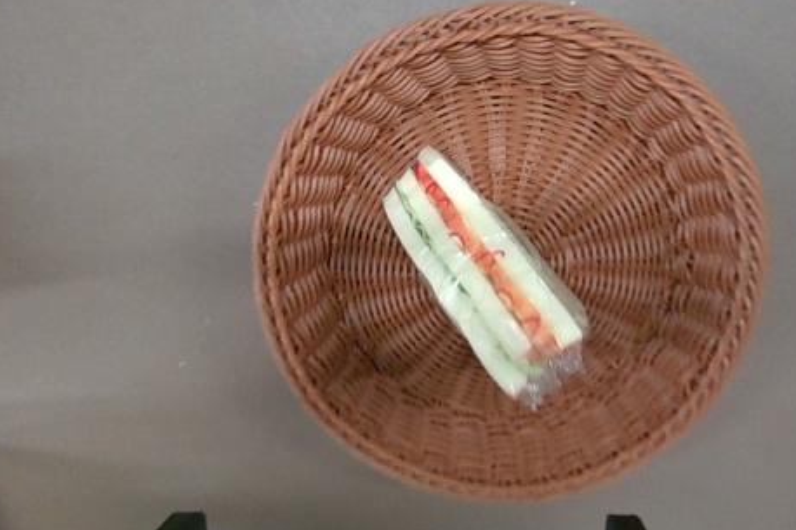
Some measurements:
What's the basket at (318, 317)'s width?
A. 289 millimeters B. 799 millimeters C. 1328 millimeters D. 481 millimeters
A.
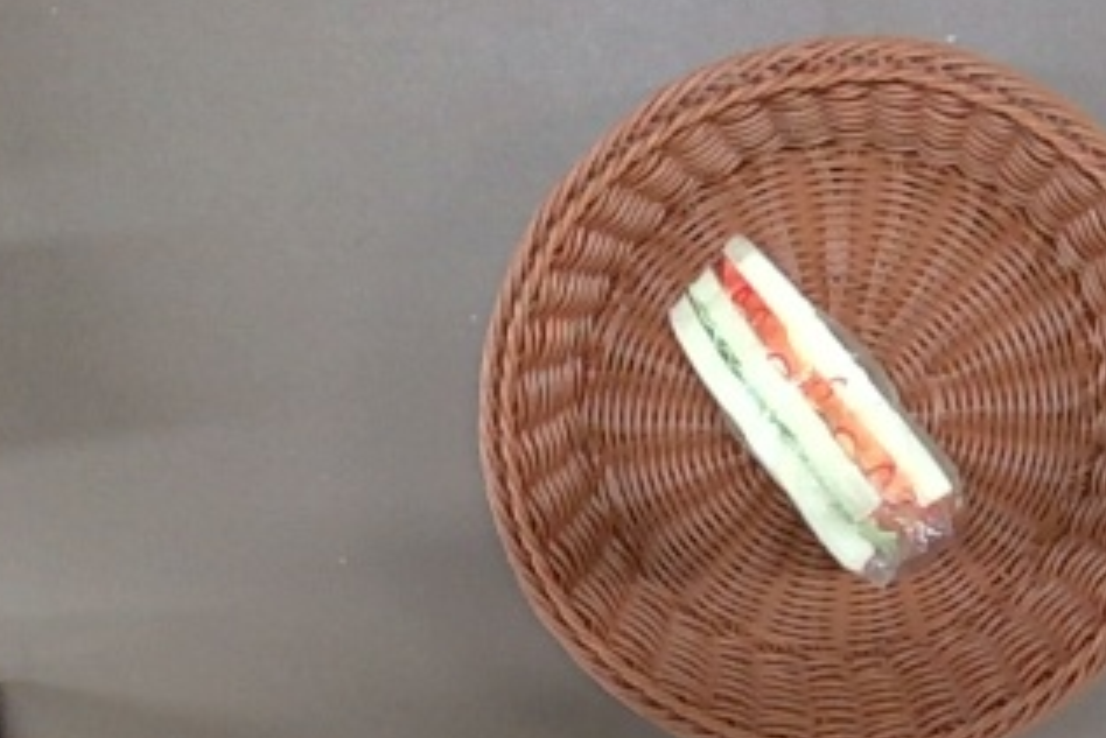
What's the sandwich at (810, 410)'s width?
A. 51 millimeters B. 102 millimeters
A.
